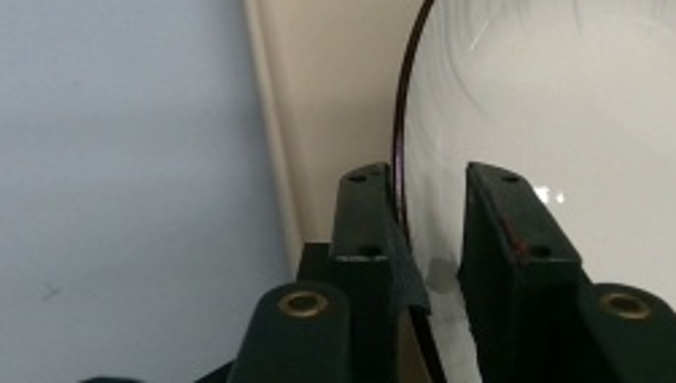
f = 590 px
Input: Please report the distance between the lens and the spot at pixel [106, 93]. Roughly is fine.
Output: 15cm
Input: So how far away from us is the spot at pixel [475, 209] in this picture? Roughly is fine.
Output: 9cm
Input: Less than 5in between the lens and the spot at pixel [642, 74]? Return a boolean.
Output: false
